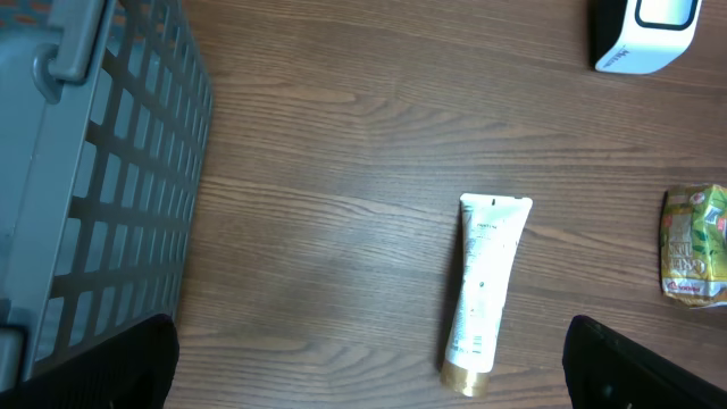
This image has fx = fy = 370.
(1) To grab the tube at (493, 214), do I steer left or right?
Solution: right
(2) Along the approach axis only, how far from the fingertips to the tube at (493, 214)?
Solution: 28 cm
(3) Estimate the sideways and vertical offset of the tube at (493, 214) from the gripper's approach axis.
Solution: right 14 cm, down 11 cm
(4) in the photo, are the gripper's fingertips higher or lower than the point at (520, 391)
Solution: higher
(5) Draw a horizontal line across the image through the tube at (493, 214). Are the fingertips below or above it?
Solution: below
